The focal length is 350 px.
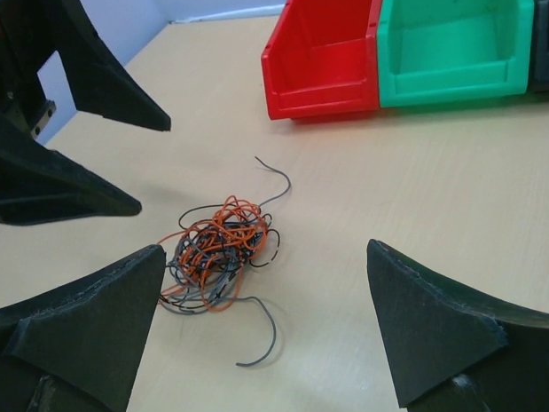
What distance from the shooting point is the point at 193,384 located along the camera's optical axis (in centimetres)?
27.2

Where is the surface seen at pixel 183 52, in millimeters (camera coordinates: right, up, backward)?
(-170, 284, -648)

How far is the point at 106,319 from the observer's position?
0.10 m

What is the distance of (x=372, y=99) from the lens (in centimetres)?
34.1

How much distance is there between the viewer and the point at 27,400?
0.230 feet

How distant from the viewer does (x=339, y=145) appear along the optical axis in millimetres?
367

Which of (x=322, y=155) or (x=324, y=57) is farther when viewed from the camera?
(x=324, y=57)

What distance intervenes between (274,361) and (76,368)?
0.649 feet

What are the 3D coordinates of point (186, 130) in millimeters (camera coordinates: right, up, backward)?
(-122, 105, -488)

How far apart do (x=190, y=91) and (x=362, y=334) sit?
17.75 inches

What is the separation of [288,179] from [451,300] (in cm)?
28.4

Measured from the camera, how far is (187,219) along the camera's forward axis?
38.3 cm

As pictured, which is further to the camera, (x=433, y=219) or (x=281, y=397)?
(x=433, y=219)

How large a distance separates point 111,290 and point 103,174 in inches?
17.66

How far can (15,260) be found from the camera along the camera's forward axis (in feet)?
1.49

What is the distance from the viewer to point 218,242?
12.00 inches

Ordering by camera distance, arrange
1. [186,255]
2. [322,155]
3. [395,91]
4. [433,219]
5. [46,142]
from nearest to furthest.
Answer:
[433,219], [186,255], [395,91], [322,155], [46,142]

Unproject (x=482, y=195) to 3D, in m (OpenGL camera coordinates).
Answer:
(0.167, 0.008, -0.277)

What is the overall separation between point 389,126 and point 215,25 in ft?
1.55

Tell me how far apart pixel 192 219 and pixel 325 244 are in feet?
0.50

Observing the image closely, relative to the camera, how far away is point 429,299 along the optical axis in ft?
0.29

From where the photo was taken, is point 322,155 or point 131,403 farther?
point 322,155

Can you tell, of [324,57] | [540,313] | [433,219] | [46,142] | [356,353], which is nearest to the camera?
[540,313]
